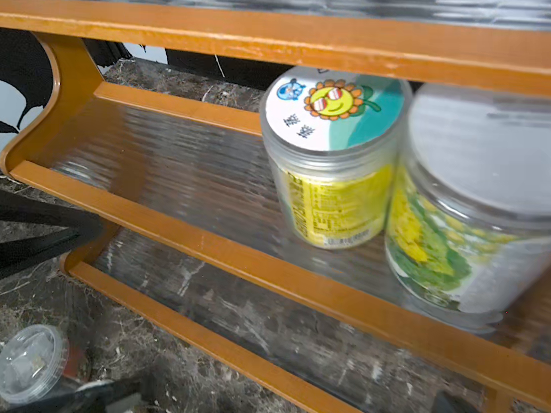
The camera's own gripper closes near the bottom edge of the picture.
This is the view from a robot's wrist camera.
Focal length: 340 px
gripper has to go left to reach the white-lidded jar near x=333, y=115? Nope.
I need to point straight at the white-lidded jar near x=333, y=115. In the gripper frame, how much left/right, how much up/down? The gripper should go 3.6 cm right and 5.2 cm up.
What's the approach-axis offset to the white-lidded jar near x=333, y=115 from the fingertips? Around 12.2 cm to go.
